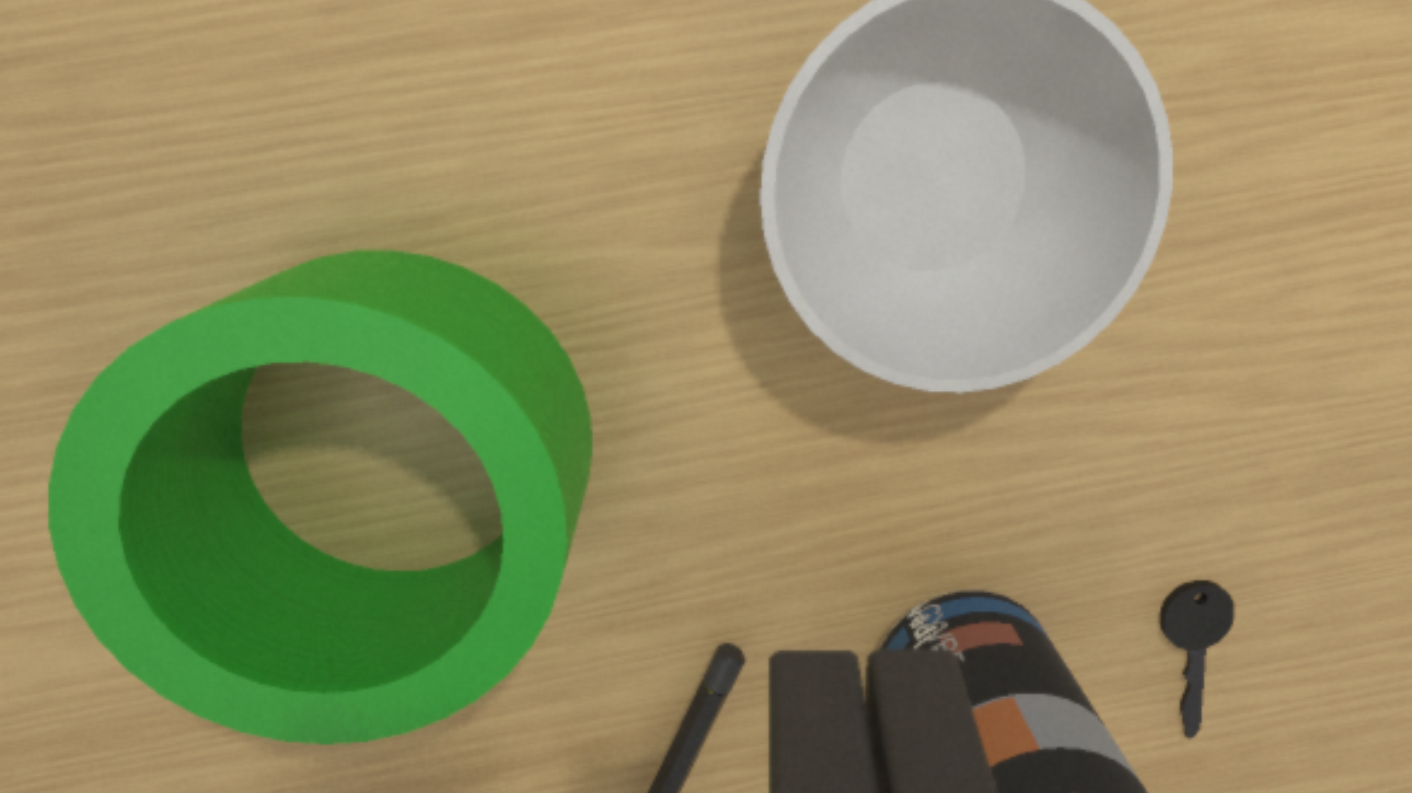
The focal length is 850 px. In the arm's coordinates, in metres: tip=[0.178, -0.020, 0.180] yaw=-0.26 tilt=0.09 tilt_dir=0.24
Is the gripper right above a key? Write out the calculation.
Key: at (1195, 637)
Going straight down, the gripper lands at: (766, 340)
Offset right in the picture: about 0.128 m
Offset up in the picture: about -0.097 m
Picture right, in the arm's axes = (cos(yaw), sin(yaw)) = (cos(-0.26), sin(-0.26)) = (0.966, -0.257)
Picture up, in the arm's axes = (-sin(yaw), cos(yaw)) = (0.257, 0.966)
Move = offset right * picture right + offset up * picture up = 0.128 * (0.966, -0.257) + (-0.097) * (0.257, 0.966) = (0.099, -0.127) m
Target = tip + move = (0.178, -0.020) + (0.099, -0.127) = (0.277, -0.147) m
Length of the move = sqrt(0.099^2 + (-0.127)^2) = 0.161 m
Lined up (within 0.02 m)? 0.161 >= 0.02, so no
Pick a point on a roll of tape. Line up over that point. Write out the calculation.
Roll of tape: at (259, 588)
Going straight down, the gripper lands at: (766, 340)
Offset right in the picture: about -0.125 m
Offset up in the picture: about -0.050 m
Picture right, in the arm's axes = (cos(yaw), sin(yaw)) = (cos(-0.26), sin(-0.26)) = (0.966, -0.257)
Picture up, in the arm's axes = (-sin(yaw), cos(yaw)) = (0.257, 0.966)
Move = offset right * picture right + offset up * picture up = -0.125 * (0.966, -0.257) + (-0.050) * (0.257, 0.966) = (-0.134, -0.016) m
Target = tip + move = (0.178, -0.020) + (-0.134, -0.016) = (0.044, -0.036) m
Length of the move = sqrt((-0.134)^2 + (-0.016)^2) = 0.135 m
Lined up before the move (within 0.02 m)? 0.135 >= 0.02, so no
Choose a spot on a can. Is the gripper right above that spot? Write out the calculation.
Can: at (1043, 741)
Going straight down, the gripper lands at: (766, 340)
Offset right in the picture: about 0.055 m
Offset up in the picture: about -0.075 m
Picture right, in the arm's axes = (cos(yaw), sin(yaw)) = (cos(-0.26), sin(-0.26)) = (0.966, -0.257)
Picture up, in the arm's axes = (-sin(yaw), cos(yaw)) = (0.257, 0.966)
Move = offset right * picture right + offset up * picture up = 0.055 * (0.966, -0.257) + (-0.075) * (0.257, 0.966) = (0.034, -0.087) m
Target = tip + move = (0.178, -0.020) + (0.034, -0.087) = (0.212, -0.107) m
Length of the move = sqrt(0.034^2 + (-0.087)^2) = 0.093 m
Lined up (within 0.02 m)? 0.093 >= 0.02, so no
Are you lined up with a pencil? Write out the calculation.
Pencil: at (680, 757)
Going straight down, the gripper lands at: (766, 340)
Offset right in the picture: about -0.028 m
Offset up in the picture: about -0.121 m
Picture right, in the arm's axes = (cos(yaw), sin(yaw)) = (cos(-0.26), sin(-0.26)) = (0.966, -0.257)
Picture up, in the arm's axes = (-sin(yaw), cos(yaw)) = (0.257, 0.966)
Move = offset right * picture right + offset up * picture up = -0.028 * (0.966, -0.257) + (-0.121) * (0.257, 0.966) = (-0.058, -0.110) m
Target = tip + move = (0.178, -0.020) + (-0.058, -0.110) = (0.120, -0.130) m
Length of the move = sqrt((-0.058)^2 + (-0.110)^2) = 0.124 m
Lined up (within 0.02 m)? 0.124 >= 0.02, so no
